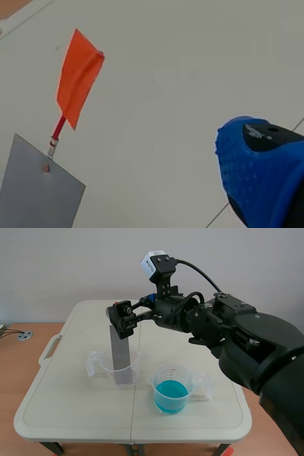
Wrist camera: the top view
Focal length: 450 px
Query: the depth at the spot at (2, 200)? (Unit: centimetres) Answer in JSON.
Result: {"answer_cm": 19.6}
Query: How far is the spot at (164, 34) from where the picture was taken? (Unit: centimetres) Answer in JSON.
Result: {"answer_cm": 40.7}
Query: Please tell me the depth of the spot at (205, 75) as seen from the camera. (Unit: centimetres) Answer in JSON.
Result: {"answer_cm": 37.7}
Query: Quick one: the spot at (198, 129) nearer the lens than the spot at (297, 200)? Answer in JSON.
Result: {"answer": false}
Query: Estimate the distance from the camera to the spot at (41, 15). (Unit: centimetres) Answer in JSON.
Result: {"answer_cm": 42.6}
